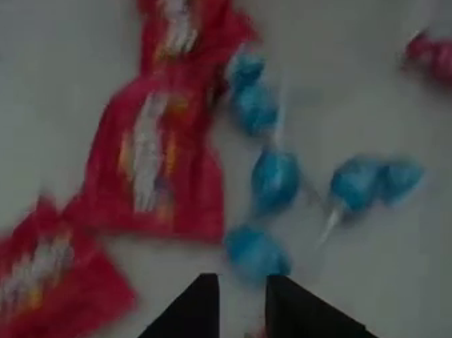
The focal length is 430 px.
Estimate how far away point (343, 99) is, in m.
0.216
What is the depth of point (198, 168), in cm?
19.7
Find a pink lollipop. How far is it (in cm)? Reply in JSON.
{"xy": [446, 60], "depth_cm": 20.2}
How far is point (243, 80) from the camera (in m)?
0.205
